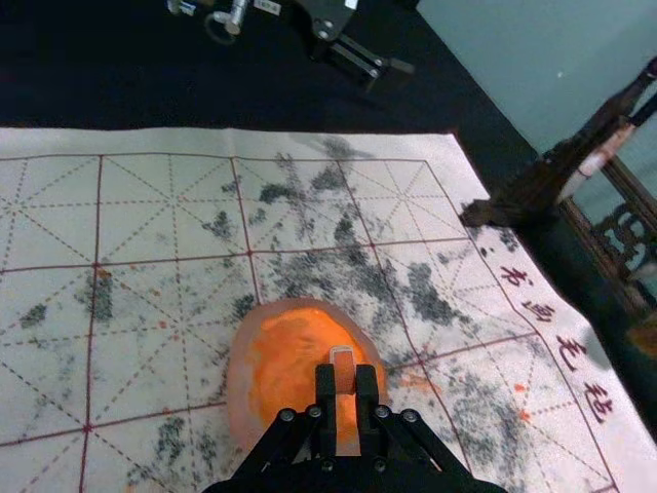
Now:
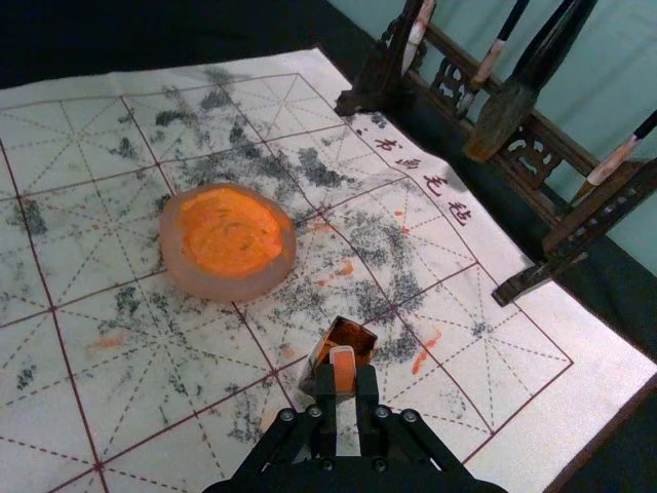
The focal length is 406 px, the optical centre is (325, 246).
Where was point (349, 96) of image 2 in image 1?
[483, 207]
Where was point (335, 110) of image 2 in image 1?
[460, 217]
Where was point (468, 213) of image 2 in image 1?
[609, 404]
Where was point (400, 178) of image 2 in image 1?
[527, 333]
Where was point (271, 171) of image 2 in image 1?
[373, 286]
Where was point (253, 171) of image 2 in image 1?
[352, 282]
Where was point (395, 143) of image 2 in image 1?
[525, 276]
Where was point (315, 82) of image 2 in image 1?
[443, 176]
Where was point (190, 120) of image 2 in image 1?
[297, 201]
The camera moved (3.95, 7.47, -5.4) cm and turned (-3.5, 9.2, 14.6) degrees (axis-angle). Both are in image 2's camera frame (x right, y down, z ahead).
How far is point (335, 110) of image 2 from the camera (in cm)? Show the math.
Same point in image 1: (460, 217)
Lens distortion: small
Without the rotation = (460, 217) rotated by (3.5, -9.2, -14.6) degrees = (378, 170)
Parallax in y = 170 - 110 = 60 px
Pixels from centre = 170 - 246 = -76 px
Depth = (focal length * move down - pixels from centre * move ahead) / parallax = (406 * 7.47 - (-76) * (-5.4)) / 60 = (3032.82 - 410.4) / 60 = 2622.42 / 60 = 43.7 cm
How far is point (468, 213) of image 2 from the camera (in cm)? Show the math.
Same point in image 1: (609, 404)
Lens distortion: small
Without the rotation = (609, 404) rotated by (3.5, -9.2, -14.6) degrees = (541, 303)
Parallax in y = 303 - 213 = 90 px
Pixels from centre = 303 - 246 = 57 px
Depth = (focal length * move down - pixels from centre * move ahead) / parallax = (406 * 7.47 - 57 * (-5.4)) / 90 = (3032.82 - (-307.8)) / 90 = 3340.62 / 90 = 37.1 cm
